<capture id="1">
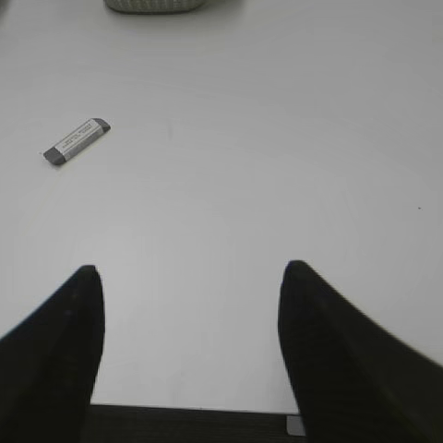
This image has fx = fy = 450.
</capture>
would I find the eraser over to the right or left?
left
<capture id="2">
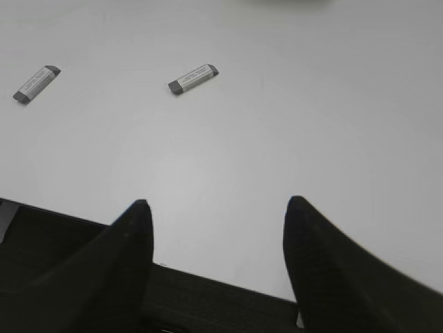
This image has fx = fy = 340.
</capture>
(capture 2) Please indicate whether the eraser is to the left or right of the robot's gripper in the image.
left
